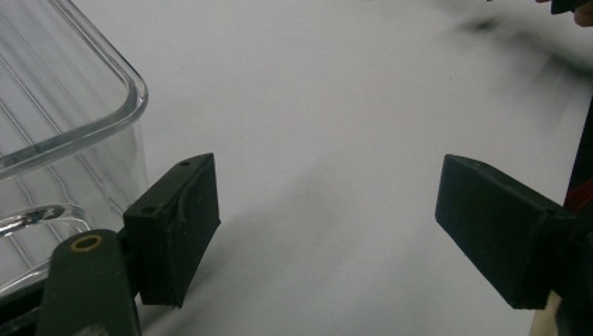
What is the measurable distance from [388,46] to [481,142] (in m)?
0.10

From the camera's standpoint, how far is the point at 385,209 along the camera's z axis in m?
0.16

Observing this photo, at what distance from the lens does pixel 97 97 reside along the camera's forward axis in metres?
0.14

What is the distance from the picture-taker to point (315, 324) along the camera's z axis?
0.389ft

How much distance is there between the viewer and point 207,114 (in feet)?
0.51

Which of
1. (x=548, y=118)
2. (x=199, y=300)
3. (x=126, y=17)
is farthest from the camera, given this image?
(x=548, y=118)

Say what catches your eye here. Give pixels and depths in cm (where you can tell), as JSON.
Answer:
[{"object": "white tabletop", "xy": [336, 105], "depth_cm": 18.9}, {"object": "clear plastic bin", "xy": [63, 119]}]

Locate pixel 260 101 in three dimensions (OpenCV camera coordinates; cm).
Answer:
(-2.0, -3.8, 17.2)

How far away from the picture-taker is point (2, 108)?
123mm

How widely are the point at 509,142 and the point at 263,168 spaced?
192mm

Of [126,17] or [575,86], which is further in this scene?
[575,86]

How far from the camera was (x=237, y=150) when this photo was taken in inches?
5.91

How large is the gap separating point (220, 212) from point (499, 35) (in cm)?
35.0

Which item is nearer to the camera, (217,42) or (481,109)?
(217,42)

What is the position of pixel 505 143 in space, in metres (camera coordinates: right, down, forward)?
(0.155, -0.018, 0.223)

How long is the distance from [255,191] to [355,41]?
15.7cm

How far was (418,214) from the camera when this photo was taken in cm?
16.4

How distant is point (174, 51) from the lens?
0.567 ft
